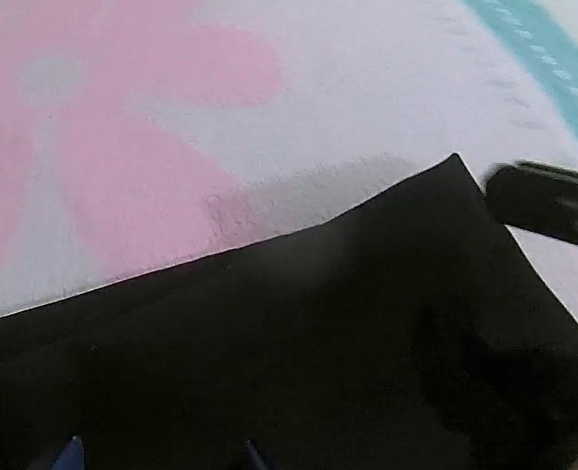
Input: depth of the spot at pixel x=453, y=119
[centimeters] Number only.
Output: 28.8
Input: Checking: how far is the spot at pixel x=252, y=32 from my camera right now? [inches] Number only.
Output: 12.0
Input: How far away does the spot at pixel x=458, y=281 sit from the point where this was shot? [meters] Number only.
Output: 0.191
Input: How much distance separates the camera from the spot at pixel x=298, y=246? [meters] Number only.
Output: 0.198
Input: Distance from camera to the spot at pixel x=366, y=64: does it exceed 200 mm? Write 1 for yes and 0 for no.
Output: 1
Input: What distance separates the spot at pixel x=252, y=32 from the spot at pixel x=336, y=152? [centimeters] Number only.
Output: 10.0
